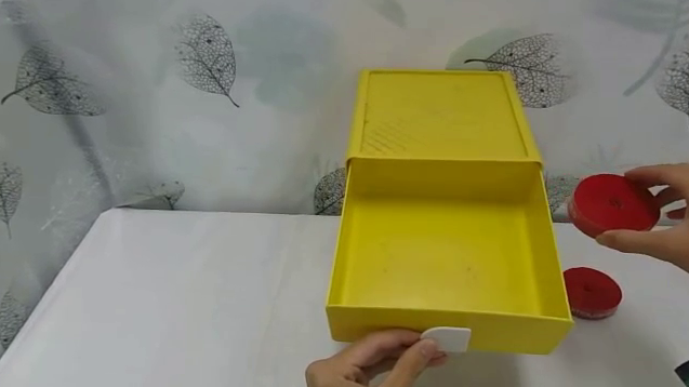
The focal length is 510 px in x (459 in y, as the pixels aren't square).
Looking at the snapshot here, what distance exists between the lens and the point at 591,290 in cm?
59.1

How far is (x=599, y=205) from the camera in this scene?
439 mm

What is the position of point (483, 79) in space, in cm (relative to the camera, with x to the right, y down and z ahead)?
(16.5, -14.9, 61.0)

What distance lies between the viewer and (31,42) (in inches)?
24.04

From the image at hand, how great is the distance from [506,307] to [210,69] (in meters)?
0.477

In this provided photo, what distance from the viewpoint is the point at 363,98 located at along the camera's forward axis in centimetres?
58.7

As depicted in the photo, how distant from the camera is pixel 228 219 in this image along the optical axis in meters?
0.753

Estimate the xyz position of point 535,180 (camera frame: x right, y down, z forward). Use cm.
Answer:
(18.5, -1.4, 48.8)

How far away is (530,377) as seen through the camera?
53.0 cm

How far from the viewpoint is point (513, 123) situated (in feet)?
1.753

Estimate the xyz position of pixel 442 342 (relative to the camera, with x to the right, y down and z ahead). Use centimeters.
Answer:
(7.6, 12.8, 38.5)

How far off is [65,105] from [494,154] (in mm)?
528

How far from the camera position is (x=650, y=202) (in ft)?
1.447

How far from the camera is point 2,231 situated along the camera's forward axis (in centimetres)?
59.9

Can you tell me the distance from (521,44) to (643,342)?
404mm

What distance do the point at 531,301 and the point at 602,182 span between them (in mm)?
136
